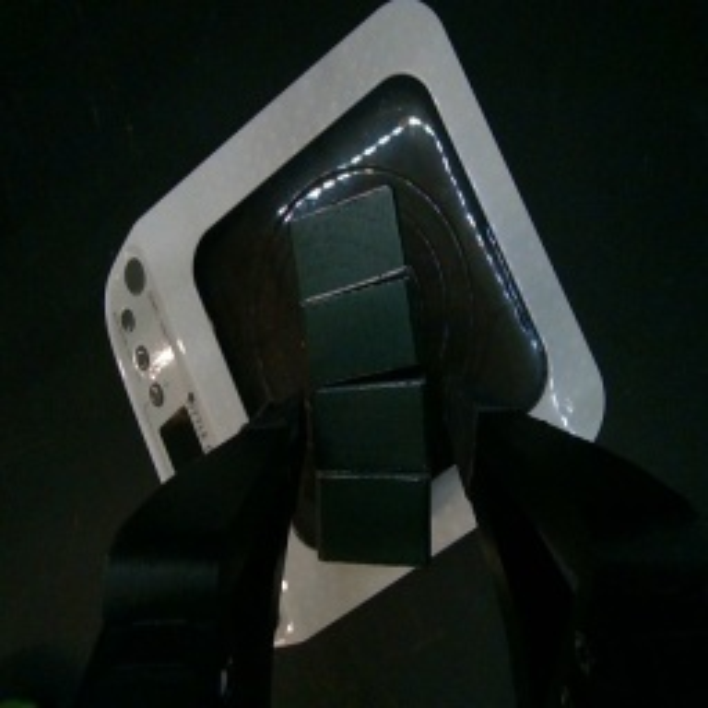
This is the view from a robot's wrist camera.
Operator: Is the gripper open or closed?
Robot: The gripper is open, with its two fingers clearly apart.
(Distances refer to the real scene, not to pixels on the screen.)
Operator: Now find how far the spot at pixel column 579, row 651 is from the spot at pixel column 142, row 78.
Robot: approximately 11 inches
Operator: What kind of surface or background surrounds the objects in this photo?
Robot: A dark, nearly black surface.
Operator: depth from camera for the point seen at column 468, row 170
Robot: approximately 7 inches
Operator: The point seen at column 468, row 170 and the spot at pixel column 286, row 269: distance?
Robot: approximately 4 inches
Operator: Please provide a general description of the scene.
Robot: A white device with a glossy black top, resembling a kitchen scale, lies at an angle in dim light. Four dark green rectangular blocks or boxes are arranged in a row over it, and two black gripper fingers extend from the bottom of the view. A small panel with round buttons is visible along one side of the device.
